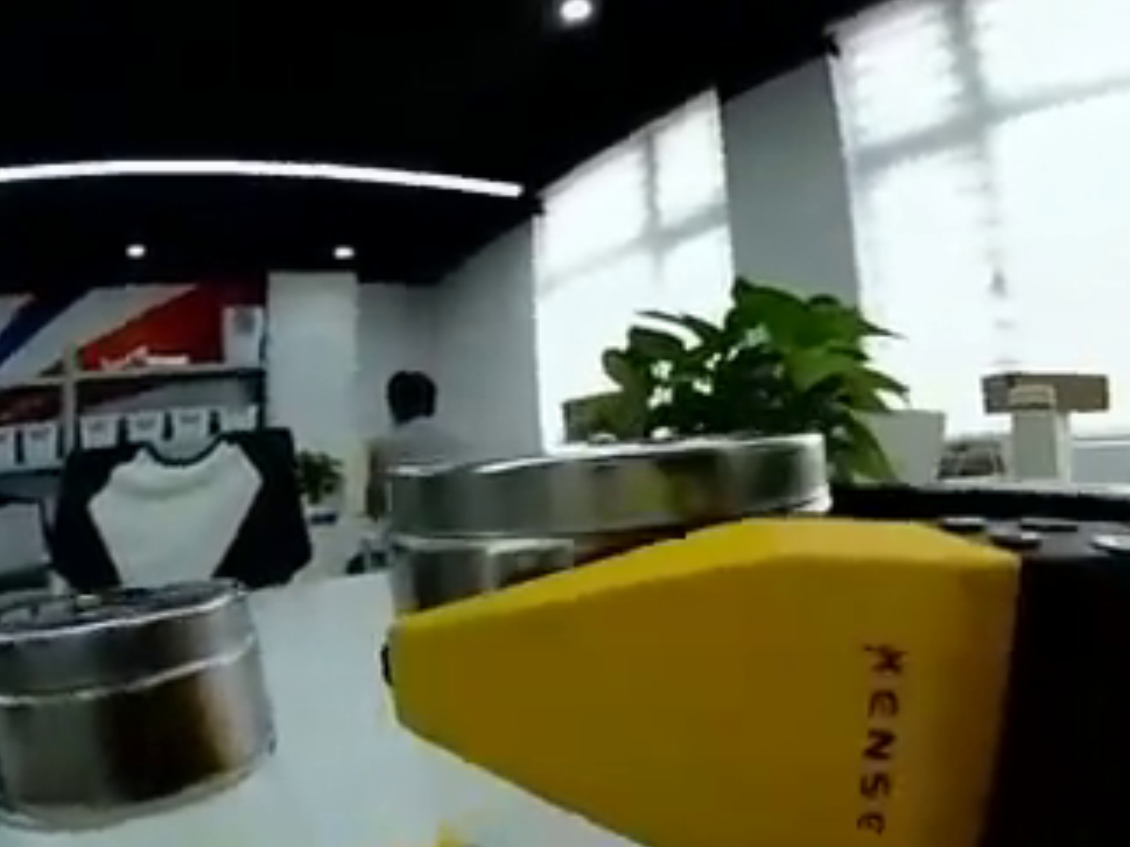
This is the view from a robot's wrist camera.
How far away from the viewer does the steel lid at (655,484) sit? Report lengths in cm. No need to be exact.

It's 7 centimeters away.

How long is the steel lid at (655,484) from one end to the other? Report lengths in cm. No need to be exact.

Probably 5 centimeters.

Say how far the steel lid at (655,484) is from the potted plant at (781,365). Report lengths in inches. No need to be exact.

Straight line: 31 inches.

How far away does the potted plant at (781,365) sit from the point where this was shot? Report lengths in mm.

I'd say 825 millimeters.

